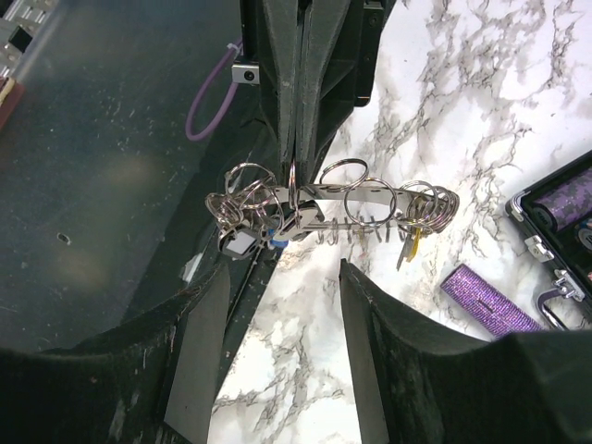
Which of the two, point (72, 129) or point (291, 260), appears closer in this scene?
point (291, 260)

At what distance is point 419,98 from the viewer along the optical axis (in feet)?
1.540

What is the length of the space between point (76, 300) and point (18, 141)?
0.275 meters

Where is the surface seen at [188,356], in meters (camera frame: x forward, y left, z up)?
(0.094, 0.029, -0.034)

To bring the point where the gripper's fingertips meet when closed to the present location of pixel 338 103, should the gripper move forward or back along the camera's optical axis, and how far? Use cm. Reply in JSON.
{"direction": "forward", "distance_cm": 3.8}

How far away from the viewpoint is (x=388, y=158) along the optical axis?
1.493 feet

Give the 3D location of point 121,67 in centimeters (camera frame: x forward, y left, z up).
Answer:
(55.5, 27.3, 24.2)

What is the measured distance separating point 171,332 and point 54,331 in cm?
48.7

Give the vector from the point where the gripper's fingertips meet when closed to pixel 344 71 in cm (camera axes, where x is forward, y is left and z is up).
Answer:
(2.5, -2.8, 9.3)

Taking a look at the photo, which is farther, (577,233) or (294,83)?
(577,233)

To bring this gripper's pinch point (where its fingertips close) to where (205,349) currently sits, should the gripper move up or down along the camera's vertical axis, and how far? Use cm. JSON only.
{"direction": "down", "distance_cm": 1.9}

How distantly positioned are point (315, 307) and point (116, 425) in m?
0.370

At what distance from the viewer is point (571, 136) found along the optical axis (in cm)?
42.8

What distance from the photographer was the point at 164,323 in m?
0.087

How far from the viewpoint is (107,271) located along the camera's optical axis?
471mm

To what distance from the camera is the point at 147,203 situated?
1.600 ft

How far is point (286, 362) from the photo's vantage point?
412 mm

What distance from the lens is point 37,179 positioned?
525 millimetres

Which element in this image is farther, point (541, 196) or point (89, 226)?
point (89, 226)

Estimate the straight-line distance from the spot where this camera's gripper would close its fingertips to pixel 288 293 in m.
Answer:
0.289

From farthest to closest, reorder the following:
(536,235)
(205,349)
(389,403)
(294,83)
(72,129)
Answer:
(72,129), (536,235), (294,83), (205,349), (389,403)

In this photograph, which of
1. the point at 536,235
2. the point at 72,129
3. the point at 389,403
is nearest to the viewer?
the point at 389,403

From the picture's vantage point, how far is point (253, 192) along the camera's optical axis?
170 mm

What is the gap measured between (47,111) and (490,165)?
2.095 ft

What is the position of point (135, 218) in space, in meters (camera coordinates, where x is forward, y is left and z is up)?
(0.484, 0.218, 0.007)

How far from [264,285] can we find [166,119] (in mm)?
278

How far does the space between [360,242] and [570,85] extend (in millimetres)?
326
